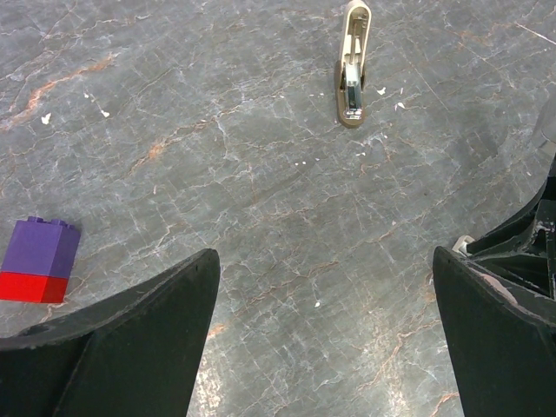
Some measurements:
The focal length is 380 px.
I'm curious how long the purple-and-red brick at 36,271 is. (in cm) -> Around 5.9 centimeters long.
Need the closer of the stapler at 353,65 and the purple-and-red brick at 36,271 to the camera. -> The purple-and-red brick is the nearer one.
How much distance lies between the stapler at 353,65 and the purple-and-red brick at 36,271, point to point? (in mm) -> 314 millimeters
